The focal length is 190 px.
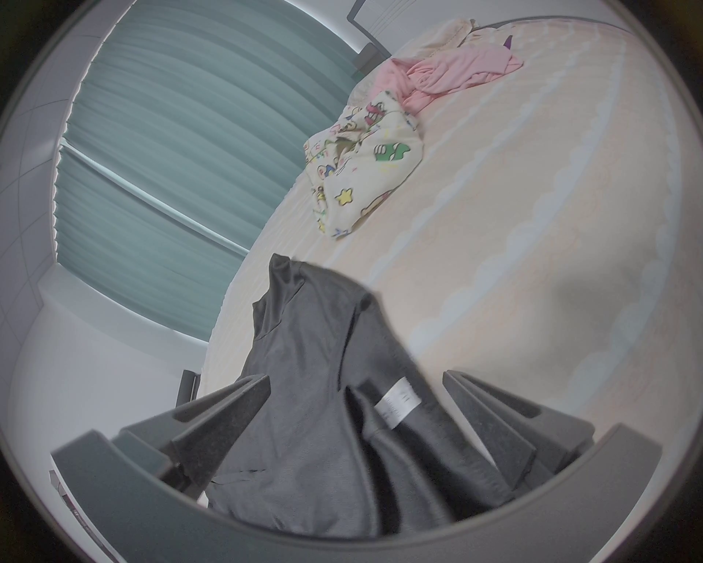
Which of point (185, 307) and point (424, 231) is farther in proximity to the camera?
point (185, 307)

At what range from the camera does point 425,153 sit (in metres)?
0.197

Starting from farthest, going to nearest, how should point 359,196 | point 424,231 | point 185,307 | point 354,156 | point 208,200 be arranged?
1. point 185,307
2. point 208,200
3. point 354,156
4. point 359,196
5. point 424,231

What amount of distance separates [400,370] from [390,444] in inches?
1.82

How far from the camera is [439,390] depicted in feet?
0.305

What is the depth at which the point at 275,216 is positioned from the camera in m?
0.966

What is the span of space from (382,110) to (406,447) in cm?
35.2

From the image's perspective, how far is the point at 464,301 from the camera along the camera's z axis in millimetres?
104

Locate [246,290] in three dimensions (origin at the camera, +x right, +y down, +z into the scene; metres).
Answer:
(-0.387, 0.036, 0.649)

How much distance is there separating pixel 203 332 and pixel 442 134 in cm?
288.5

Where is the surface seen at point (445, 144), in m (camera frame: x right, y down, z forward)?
(0.108, -0.156, 0.176)

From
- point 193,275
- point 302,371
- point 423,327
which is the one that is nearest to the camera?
point 423,327

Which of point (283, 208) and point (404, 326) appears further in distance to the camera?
point (283, 208)

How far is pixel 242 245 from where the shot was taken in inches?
60.59

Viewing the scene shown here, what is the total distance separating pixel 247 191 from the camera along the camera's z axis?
1.290 meters

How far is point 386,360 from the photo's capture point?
0.404ft

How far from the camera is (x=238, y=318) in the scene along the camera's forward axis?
0.566m

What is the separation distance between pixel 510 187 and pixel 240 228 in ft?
5.735

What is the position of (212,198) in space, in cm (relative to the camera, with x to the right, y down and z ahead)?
(-109.7, -65.8, 123.1)

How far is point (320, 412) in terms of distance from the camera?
141 millimetres

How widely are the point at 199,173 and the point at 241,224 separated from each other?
0.540 m

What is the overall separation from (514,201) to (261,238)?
1087 millimetres

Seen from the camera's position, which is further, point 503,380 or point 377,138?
point 377,138
